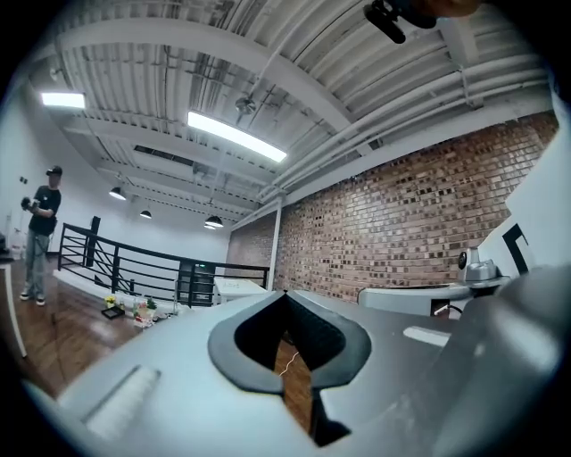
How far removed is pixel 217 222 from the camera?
3622mm

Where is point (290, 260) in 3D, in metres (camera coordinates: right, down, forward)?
(0.105, 0.662, 2.522)

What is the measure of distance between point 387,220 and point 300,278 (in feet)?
5.179

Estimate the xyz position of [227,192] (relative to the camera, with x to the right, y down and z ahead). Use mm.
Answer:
(-1889, -1088, 4143)

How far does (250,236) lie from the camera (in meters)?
4.765

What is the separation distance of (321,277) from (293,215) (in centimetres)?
139.7

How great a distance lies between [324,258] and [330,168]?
152.4 cm

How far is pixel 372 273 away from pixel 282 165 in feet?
8.094

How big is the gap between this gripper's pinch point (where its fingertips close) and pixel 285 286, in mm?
2577

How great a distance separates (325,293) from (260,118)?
263.1 centimetres

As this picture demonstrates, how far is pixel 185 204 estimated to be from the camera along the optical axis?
16.388 feet

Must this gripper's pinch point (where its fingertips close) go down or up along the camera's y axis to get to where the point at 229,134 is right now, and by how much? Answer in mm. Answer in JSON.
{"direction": "up", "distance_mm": 1056}

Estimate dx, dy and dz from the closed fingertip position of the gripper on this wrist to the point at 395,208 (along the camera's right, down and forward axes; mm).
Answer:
(1184, -238, 1097)

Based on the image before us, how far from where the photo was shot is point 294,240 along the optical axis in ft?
8.356

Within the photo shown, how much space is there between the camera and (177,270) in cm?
195.2

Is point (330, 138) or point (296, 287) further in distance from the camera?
point (296, 287)

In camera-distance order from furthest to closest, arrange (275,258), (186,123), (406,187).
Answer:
(275,258) > (186,123) > (406,187)

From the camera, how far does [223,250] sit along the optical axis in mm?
6492

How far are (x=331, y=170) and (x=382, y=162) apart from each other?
2.887ft

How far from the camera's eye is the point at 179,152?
6.121ft

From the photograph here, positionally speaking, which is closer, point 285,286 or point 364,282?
point 364,282

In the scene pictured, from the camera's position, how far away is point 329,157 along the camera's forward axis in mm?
1763

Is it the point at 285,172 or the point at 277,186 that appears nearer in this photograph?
the point at 285,172

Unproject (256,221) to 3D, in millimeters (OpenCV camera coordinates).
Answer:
(-976, -131, 4568)

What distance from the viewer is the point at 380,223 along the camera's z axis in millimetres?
1324

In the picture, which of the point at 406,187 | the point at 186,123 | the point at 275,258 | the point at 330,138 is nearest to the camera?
the point at 406,187

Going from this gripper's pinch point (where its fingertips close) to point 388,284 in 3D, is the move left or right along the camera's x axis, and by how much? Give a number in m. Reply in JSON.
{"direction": "right", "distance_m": 1.036}
